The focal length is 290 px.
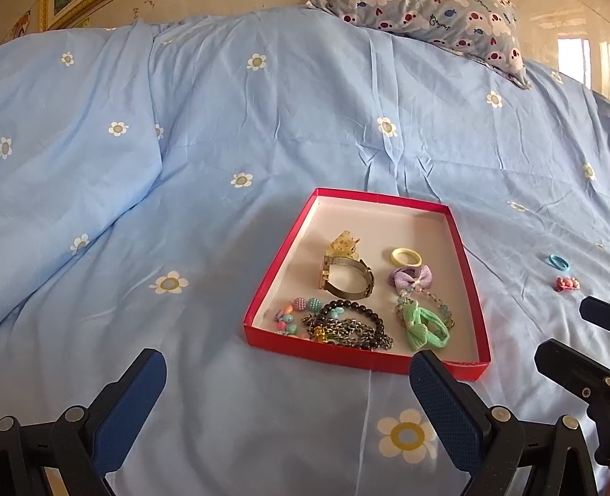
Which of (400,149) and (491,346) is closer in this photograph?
(491,346)

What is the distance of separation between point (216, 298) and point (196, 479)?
20.1cm

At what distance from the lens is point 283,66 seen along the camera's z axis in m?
0.56

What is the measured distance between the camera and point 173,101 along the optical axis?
628mm

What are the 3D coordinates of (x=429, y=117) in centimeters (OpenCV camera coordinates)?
(28.2, -29.5, 56.7)

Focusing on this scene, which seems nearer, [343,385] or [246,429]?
[246,429]

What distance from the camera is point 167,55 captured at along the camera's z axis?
60.1 centimetres

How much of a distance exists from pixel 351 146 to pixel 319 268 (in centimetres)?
35.1

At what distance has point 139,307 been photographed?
30.3cm

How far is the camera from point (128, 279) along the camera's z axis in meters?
0.35

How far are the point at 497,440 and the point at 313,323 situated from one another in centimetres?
21.2

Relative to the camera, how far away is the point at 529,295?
28.2 centimetres

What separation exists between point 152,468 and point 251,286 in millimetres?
224

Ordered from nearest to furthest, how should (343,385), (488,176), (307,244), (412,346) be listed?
(343,385) → (412,346) → (307,244) → (488,176)

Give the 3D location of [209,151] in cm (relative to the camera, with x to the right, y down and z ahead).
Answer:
(-21.9, -22.9, 63.2)

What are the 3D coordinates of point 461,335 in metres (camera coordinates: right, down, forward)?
(0.151, 0.080, 0.239)

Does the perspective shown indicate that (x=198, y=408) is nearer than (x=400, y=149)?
Yes

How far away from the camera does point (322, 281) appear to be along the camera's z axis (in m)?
0.29

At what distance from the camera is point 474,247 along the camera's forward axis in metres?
0.39

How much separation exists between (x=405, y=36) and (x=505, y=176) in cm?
41.9

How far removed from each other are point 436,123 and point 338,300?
517mm

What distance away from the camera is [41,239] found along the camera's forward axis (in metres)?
0.33

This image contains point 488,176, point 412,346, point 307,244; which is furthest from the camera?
point 488,176
